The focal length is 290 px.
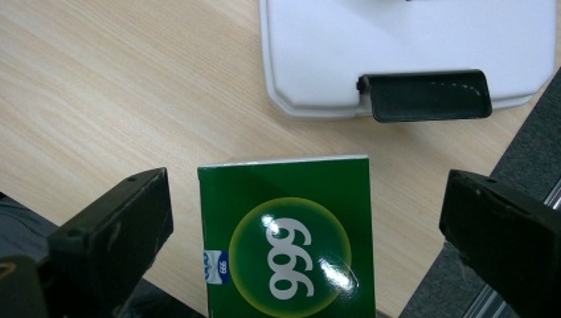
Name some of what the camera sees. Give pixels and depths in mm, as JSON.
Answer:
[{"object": "green box", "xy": [291, 244], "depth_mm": 124}, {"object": "lid", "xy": [410, 45], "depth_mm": 173}]

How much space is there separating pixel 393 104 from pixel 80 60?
0.694ft

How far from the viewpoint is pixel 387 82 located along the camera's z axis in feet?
0.529

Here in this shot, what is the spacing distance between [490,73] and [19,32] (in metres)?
0.313

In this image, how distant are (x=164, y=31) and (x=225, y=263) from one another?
0.164m

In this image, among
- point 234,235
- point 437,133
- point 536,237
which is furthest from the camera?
point 437,133

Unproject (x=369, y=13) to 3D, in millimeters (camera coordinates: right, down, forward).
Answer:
(54, -88, 173)

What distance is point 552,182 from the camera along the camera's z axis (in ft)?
2.891

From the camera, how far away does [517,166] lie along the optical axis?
87.7 centimetres

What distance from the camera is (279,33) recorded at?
0.174m

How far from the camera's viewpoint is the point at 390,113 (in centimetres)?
15.6

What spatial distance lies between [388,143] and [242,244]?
130 millimetres

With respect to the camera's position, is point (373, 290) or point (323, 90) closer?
point (373, 290)

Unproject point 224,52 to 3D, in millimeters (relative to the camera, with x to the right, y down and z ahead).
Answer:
(-39, -74, 200)

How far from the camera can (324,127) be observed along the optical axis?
0.202m

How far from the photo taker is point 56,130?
20.2cm

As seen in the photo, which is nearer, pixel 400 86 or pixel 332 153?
pixel 400 86

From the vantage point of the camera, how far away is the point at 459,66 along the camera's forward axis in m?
0.173
